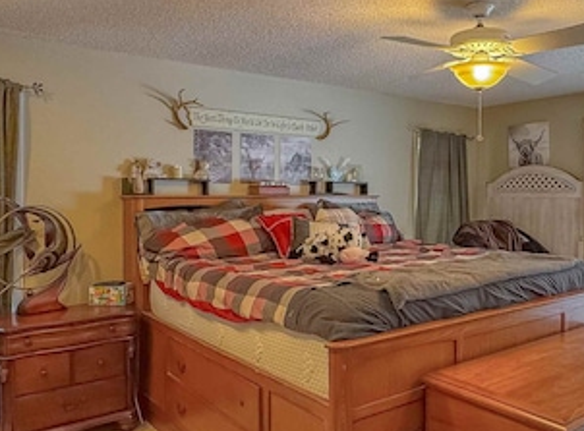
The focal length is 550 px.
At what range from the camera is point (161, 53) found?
3898mm

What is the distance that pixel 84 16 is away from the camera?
3174 mm

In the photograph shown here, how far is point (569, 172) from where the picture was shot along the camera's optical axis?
15.9 feet

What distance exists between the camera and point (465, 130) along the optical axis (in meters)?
5.67

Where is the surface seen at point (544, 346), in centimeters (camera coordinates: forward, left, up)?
(230, -113, -59)

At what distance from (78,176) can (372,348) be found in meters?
2.63

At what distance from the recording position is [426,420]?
2.03 metres

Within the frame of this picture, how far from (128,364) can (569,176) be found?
158 inches

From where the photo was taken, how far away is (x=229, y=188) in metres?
4.33

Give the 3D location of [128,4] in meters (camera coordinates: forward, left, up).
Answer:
(2.96, 0.80, 1.07)

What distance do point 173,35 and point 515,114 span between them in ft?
11.7

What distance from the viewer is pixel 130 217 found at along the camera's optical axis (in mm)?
3853

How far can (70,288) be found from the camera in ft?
12.6

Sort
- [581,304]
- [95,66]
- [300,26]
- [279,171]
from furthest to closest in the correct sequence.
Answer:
[279,171]
[95,66]
[300,26]
[581,304]

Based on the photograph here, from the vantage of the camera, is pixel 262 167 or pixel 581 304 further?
pixel 262 167

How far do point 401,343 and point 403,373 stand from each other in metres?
0.12

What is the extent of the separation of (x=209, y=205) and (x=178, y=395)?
1395 mm

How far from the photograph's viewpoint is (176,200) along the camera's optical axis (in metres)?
3.93

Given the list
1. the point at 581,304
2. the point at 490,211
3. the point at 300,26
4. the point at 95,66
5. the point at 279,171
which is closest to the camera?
the point at 581,304

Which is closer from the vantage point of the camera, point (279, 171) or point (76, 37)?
point (76, 37)

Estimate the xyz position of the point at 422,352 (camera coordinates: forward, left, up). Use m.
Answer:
(2.06, -0.51, -0.53)

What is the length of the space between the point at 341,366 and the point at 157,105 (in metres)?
2.78

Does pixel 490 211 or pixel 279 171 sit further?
pixel 490 211
